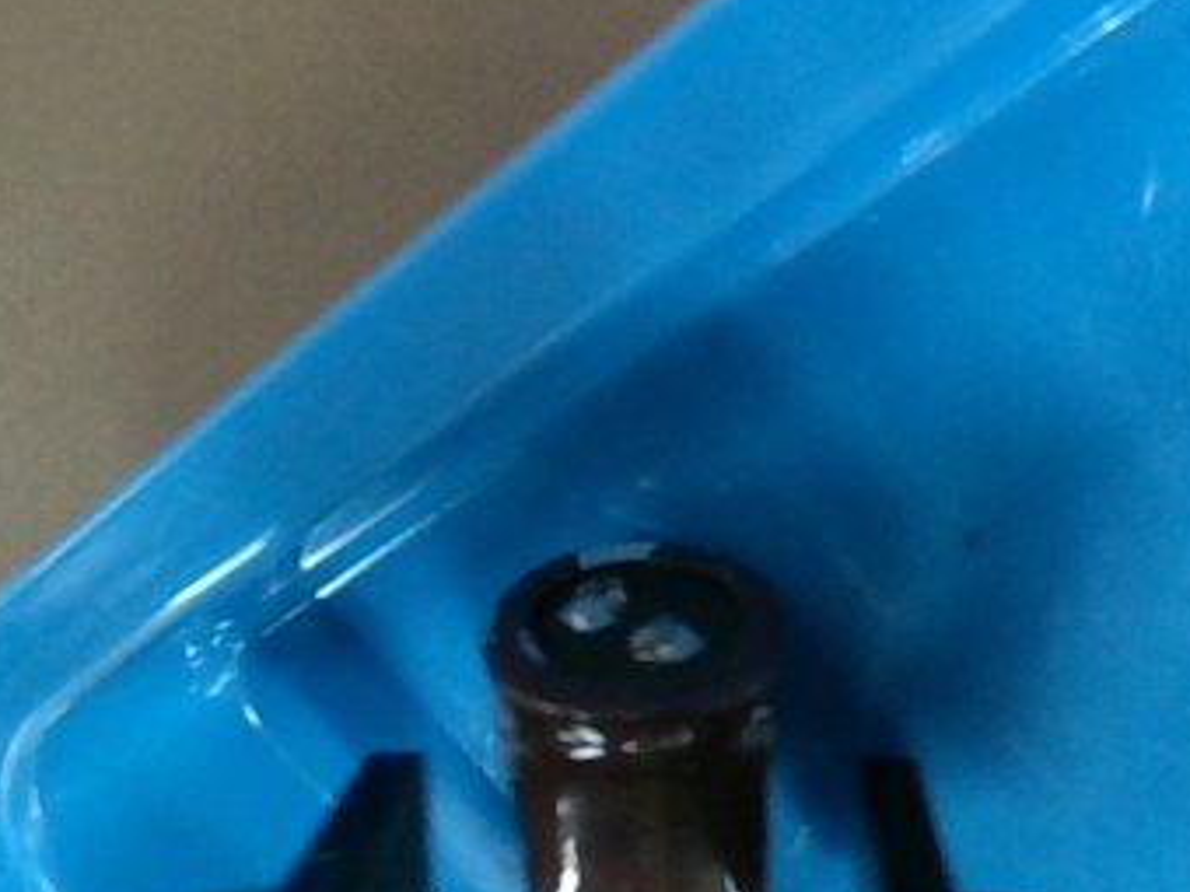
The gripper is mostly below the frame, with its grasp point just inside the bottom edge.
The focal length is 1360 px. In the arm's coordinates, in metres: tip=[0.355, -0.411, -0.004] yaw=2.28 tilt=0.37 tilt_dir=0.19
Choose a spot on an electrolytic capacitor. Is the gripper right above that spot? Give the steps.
Electrolytic capacitor: pixel (635, 872)
Spot straight below the gripper: (636, 873)
Error right in the image ≈ 0.010 m
Error up in the image ≈ 0.031 m
Image right, in the arm's axes = (cos(yaw), sin(yaw)) = (cos(2.28), sin(2.28)) = (-0.651, 0.759)
Image up, in the arm's axes = (-sin(yaw), cos(yaw)) = (-0.759, -0.651)
Move = error right × image right + error up × image up = 0.010 × (-0.651, 0.759) + 0.031 × (-0.759, -0.651) = (-0.030, -0.013) m
Target = tip + move = (0.355, -0.411) + (-0.030, -0.013) = (0.325, -0.424) m
Length of the move = √((-0.030)² + (-0.013)²) = 0.033 m
Lined up (within 0.02 m)? 0.033 ≥ 0.02, so no
